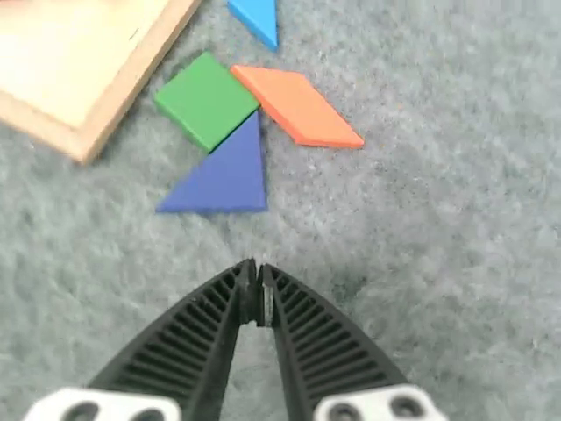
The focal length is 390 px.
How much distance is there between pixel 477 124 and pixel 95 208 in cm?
21.2

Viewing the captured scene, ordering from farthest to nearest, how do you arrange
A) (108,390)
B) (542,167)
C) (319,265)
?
(542,167) → (319,265) → (108,390)

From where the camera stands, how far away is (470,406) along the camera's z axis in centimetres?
19.7

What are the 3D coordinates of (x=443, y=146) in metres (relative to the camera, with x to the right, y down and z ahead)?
(0.088, -0.037, 0.226)

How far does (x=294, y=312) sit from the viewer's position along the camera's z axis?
0.105 metres

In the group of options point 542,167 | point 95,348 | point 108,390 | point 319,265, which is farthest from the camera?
point 542,167

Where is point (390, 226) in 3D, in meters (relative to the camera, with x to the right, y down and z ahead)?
(0.053, 0.008, 0.207)

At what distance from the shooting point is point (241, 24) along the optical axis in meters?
0.209

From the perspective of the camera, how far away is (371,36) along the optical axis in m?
0.230

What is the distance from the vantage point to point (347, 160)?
0.209 meters

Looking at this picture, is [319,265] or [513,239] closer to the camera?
[319,265]

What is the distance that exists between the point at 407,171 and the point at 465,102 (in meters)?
0.064

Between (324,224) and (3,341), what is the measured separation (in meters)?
0.144

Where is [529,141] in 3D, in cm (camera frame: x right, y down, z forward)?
(14.8, -4.3, 24.4)

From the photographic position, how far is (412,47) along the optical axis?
23.6cm

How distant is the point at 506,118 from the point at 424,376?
161 mm

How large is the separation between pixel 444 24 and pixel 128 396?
26.4 centimetres

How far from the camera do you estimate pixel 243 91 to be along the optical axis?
0.625 feet

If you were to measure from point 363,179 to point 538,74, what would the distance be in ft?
0.505

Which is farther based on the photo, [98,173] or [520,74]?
[520,74]

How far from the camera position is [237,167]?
0.184m

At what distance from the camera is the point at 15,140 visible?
17.0 cm

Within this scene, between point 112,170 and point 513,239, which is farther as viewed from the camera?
point 513,239
